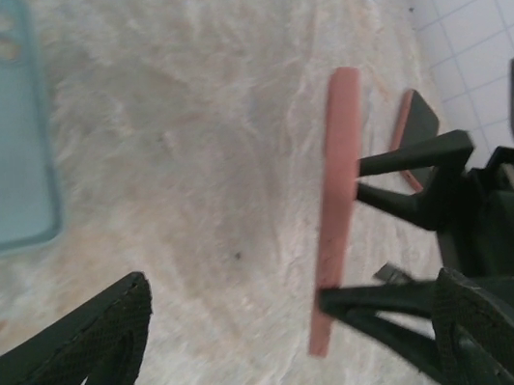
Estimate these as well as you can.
Only counting the approach direction, the phone case located at <335, 218> is forward of the fingertip plane by 0.03 m.
To be level with the teal case located at <13, 121>, the gripper must still advance 0.12 m.
The left/right displacement of the teal case located at <13, 121> relative to the tool tip is 0.15 m to the left.
